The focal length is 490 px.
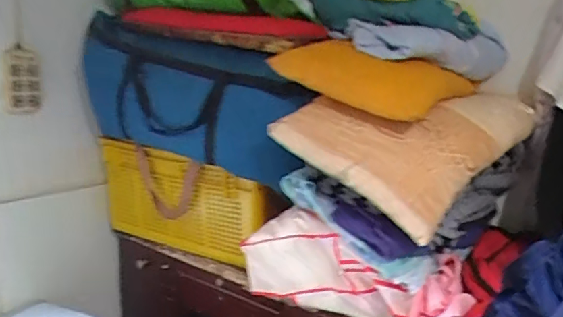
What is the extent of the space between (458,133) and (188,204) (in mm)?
745

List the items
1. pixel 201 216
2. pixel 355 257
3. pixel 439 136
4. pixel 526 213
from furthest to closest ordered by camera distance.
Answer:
pixel 201 216 > pixel 526 213 > pixel 355 257 > pixel 439 136

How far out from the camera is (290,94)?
114.9cm

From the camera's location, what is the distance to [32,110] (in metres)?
1.449

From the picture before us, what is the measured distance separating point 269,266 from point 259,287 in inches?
2.89

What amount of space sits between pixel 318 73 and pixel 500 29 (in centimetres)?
55.9

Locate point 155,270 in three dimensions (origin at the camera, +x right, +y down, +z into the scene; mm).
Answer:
(-393, 349, 1522)

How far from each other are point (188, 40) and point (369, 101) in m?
0.568

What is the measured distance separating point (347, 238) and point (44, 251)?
109.8 cm

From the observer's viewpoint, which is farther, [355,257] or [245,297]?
[245,297]

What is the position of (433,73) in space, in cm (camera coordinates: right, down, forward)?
(36.6, -20.4, 117.0)

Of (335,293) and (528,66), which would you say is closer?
(335,293)

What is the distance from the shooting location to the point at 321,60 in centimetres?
100.1

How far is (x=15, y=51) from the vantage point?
5.024 feet

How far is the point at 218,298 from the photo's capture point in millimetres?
1346

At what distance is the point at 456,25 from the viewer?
106.6 cm

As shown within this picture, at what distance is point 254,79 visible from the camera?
44.06 inches

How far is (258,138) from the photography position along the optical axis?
53.31 inches

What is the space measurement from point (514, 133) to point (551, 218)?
194 millimetres

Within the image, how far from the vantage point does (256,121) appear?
1.277 metres

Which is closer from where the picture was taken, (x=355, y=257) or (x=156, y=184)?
(x=355, y=257)

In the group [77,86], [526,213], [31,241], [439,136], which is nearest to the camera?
[439,136]

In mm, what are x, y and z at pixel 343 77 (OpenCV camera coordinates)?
(133, -172, 1034)
